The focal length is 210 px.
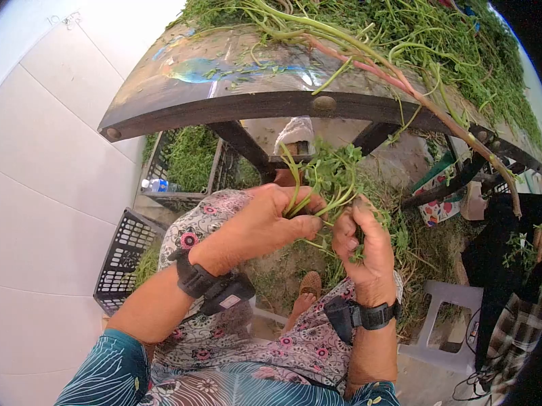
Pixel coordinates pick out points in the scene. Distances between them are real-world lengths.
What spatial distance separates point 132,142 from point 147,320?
47.63 inches

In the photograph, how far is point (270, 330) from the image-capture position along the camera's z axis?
2.578ft

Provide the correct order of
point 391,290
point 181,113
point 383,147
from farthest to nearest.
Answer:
point 383,147 > point 181,113 > point 391,290

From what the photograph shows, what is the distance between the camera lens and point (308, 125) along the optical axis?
0.567m

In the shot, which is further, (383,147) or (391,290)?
(383,147)

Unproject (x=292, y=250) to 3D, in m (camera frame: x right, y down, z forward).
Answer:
(0.097, 0.205, 0.891)

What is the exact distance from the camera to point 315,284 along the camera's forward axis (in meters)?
0.805

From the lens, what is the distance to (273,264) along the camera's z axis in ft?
2.891

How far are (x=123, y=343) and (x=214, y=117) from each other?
31.8cm

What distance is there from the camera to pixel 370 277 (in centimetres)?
22.2

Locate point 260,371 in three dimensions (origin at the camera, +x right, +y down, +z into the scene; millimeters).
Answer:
(-8, 254, 237)

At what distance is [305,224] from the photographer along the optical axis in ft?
0.697

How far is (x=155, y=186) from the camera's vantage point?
2.628 feet

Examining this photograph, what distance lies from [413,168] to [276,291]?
38.74 inches

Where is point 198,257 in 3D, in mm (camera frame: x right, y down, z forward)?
(-71, 54, 192)

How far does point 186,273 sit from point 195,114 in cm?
20.5

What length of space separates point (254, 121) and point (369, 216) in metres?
1.035

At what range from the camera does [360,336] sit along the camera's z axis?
231 millimetres

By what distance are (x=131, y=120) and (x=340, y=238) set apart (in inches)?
13.33

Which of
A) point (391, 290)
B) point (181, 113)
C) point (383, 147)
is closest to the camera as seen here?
point (391, 290)

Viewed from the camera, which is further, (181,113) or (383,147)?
(383,147)

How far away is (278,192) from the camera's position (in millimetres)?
212
